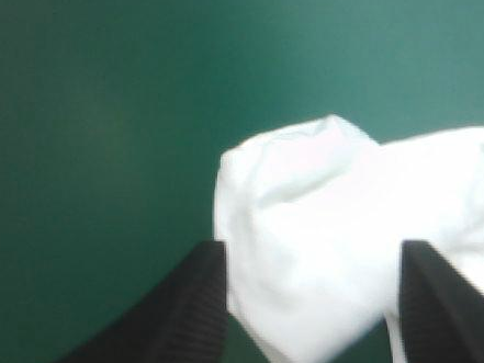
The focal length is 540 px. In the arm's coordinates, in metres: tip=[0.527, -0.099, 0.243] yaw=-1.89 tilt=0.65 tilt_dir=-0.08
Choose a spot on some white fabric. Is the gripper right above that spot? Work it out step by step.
White fabric: pixel (317, 204)
Spot straight below the gripper: (366, 280)
Gap right in the image ≈ -0.022 m
Gap up in the image ≈ 0.034 m
Image right, in the arm's axes = (cos(yaw), sin(yaw)) = (cos(-1.89), sin(-1.89)) = (-0.314, -0.949)
Image up, in the arm's axes = (-sin(yaw), cos(yaw)) = (0.949, -0.314)
Move = gap right × image right + gap up × image up = -0.022 × (-0.314, -0.949) + 0.034 × (0.949, -0.314) = (0.039, 0.010) m
Goal = tip + move = (0.527, -0.099) + (0.039, 0.010) = (0.566, -0.089) m
Distance to move = √(0.039² + 0.010²) = 0.040 m
Lined up (within 0.02 m)? 0.040 ≥ 0.02, so no
